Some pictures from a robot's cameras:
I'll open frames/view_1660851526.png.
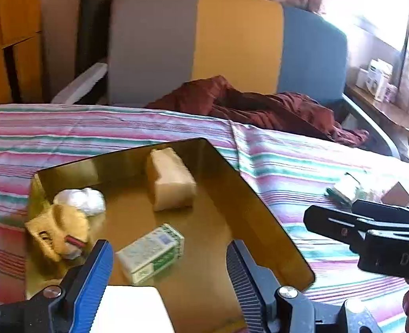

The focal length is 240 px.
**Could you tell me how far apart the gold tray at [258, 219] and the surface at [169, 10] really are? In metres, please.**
0.959

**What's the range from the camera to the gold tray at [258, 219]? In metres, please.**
0.306

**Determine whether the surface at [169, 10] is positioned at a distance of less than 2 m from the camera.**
yes

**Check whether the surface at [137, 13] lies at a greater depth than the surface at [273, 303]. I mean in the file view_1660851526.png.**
yes

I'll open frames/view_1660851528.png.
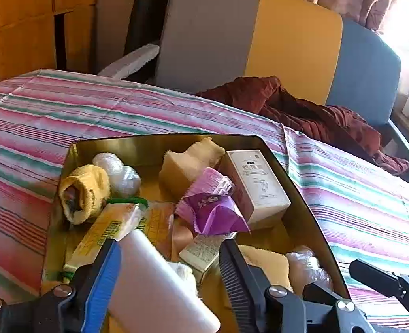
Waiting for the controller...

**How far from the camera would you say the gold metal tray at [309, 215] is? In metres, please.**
0.264

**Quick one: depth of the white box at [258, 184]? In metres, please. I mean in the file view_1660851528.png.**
0.285

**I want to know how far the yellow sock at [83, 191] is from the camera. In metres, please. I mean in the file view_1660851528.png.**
0.224

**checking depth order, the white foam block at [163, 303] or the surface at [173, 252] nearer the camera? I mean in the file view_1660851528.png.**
white foam block at [163, 303]

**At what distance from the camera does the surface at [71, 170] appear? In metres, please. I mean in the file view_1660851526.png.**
0.317

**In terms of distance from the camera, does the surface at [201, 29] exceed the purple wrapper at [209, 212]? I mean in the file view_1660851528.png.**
yes

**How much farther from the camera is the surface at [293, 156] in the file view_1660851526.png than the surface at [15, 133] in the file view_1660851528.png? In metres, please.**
0.143

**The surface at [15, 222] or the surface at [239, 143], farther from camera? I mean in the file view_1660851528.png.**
surface at [239, 143]

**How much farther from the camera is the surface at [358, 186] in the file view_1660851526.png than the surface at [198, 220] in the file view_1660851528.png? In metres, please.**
0.210

